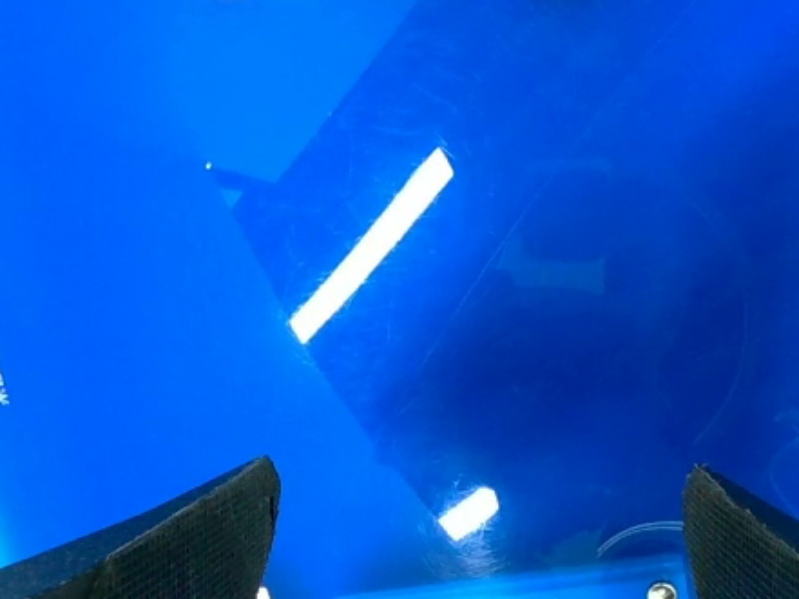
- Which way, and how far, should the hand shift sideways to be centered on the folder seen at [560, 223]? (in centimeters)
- right 1.9 cm
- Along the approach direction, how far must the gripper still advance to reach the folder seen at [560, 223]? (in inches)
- 2.4 in
